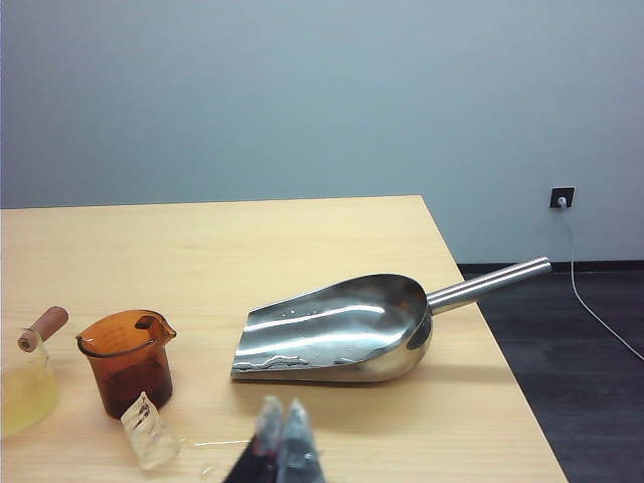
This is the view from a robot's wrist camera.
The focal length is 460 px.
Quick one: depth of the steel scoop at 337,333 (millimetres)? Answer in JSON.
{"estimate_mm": 390}
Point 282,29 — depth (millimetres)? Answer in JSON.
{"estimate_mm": 1583}
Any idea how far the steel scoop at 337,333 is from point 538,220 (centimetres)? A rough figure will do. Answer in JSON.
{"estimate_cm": 179}
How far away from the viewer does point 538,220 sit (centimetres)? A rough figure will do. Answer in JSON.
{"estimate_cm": 194}
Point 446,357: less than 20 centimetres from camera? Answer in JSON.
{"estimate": false}
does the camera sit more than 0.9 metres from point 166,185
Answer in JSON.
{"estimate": true}
